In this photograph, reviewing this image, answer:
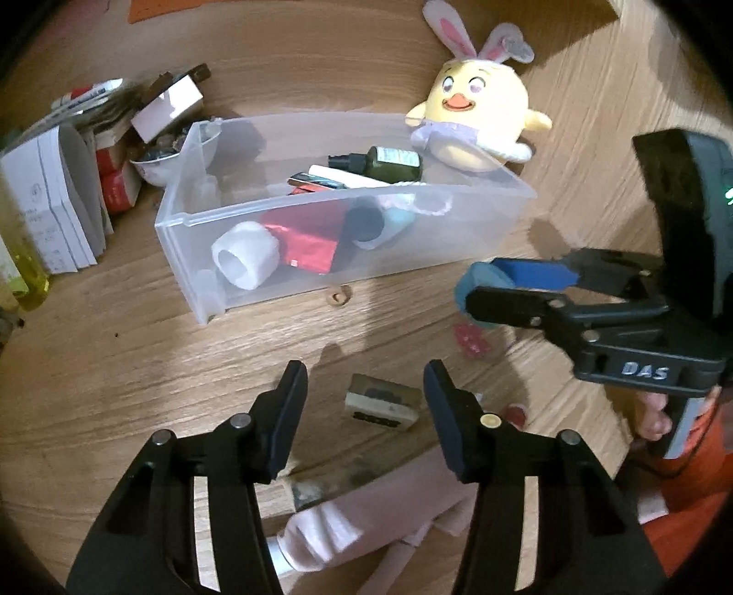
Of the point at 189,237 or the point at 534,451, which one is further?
the point at 189,237

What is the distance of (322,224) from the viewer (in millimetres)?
138

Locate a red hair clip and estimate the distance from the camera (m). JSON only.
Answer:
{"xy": [470, 341], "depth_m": 0.178}

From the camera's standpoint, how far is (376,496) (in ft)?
0.318

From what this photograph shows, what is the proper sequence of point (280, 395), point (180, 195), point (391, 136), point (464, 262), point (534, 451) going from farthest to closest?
1. point (391, 136)
2. point (464, 262)
3. point (180, 195)
4. point (280, 395)
5. point (534, 451)

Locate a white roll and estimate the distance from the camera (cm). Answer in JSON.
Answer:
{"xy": [245, 254], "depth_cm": 13.2}

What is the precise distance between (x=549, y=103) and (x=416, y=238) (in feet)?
1.148

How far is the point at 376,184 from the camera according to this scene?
0.834 feet

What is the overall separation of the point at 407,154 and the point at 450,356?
20.1cm

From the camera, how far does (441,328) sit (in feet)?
0.597

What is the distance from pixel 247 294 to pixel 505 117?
353mm

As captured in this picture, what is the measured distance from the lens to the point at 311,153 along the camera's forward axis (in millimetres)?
254

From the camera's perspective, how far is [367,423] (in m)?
0.135

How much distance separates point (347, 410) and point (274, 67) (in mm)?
368

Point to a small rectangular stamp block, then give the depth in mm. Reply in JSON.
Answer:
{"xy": [383, 405], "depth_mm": 120}

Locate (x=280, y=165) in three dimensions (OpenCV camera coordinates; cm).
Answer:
(-8.6, -13.0, 25.0)

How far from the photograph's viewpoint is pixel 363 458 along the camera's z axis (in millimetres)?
123

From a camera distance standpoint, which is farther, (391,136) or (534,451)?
(391,136)

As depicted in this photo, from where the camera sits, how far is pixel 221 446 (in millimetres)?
63

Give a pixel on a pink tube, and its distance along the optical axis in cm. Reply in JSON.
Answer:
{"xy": [362, 517], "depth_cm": 9.1}

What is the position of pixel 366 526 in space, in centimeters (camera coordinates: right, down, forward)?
(0.0, 9.7, 8.9)

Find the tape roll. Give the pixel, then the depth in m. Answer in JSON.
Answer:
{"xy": [472, 279], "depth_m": 0.148}
